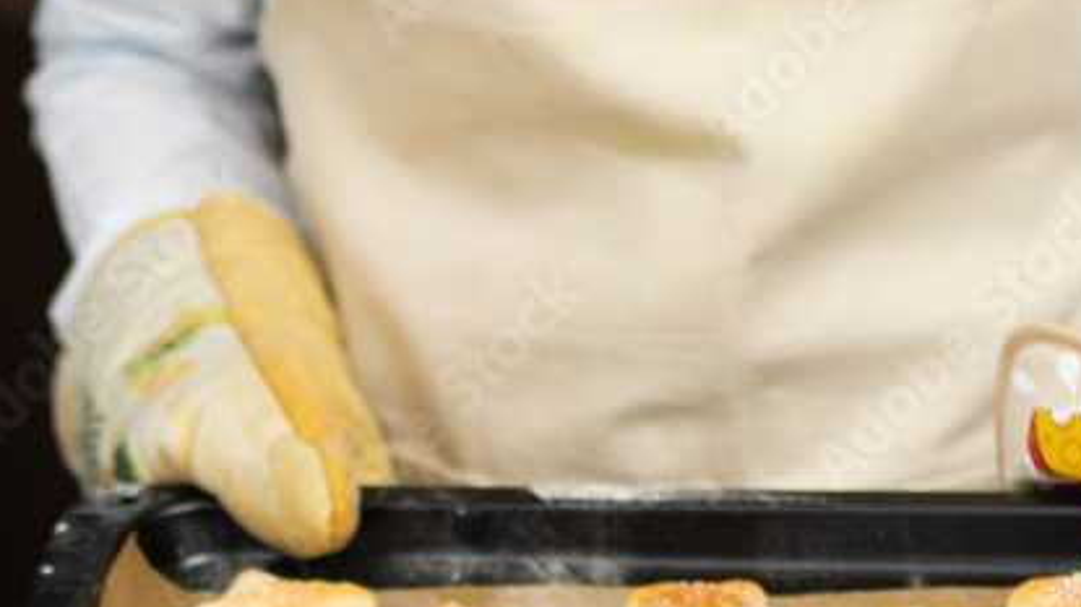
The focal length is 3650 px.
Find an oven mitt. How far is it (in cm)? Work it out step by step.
Location: (220, 376)
Endpoints: (113, 246), (350, 537)
Apparent size = √((350 − 113)² + (537 − 246)²) = 375 px
Actual size ≈ 12.3 cm
Distance from the camera = focal length × actual size ÷ apparent size = 3650 × 12.3 ÷ 375 = 119.7 cm
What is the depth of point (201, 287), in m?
1.23
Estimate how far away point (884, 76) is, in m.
1.12
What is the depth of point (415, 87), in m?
1.17
